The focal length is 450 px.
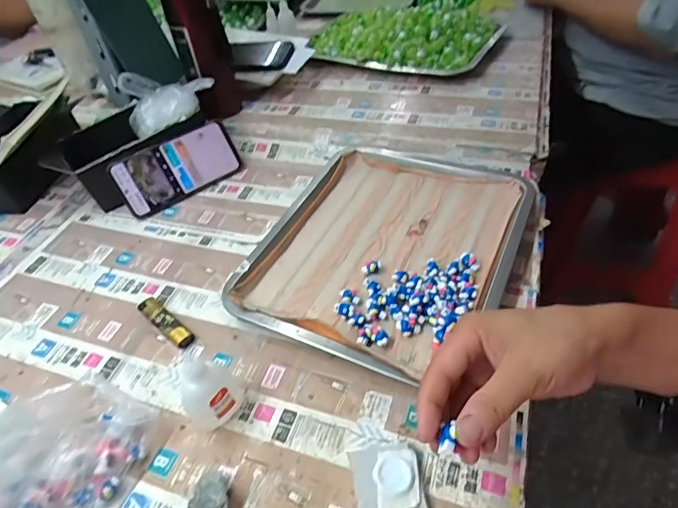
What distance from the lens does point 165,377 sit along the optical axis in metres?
0.43

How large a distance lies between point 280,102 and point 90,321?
431mm

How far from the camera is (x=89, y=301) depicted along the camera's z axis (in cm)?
50.2

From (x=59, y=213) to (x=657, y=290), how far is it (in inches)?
58.17

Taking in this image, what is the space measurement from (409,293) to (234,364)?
184 millimetres

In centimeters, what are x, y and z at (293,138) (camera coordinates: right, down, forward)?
(-6.6, -16.8, 66.1)

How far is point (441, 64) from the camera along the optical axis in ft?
2.30

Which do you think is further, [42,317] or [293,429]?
[42,317]

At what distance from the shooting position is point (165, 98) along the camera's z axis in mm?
590

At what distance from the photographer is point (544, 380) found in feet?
0.89

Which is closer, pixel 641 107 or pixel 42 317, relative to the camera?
pixel 42 317

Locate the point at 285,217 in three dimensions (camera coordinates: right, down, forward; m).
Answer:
(-0.067, -0.045, 0.567)

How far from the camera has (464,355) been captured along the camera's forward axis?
29.4 centimetres

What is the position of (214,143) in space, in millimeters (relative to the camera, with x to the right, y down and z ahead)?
(-172, -152, 624)

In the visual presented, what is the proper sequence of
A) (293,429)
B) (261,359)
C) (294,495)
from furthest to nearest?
(261,359), (293,429), (294,495)

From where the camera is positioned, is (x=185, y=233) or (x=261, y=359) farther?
(x=185, y=233)

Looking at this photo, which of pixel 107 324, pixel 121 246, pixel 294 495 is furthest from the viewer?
pixel 121 246

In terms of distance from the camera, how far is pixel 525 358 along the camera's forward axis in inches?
10.93

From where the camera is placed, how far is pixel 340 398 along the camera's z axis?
1.300ft

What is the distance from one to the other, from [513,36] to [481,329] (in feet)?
2.15

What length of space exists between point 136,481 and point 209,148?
41.7 cm

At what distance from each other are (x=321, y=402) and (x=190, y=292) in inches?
7.92

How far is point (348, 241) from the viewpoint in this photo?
0.54 m
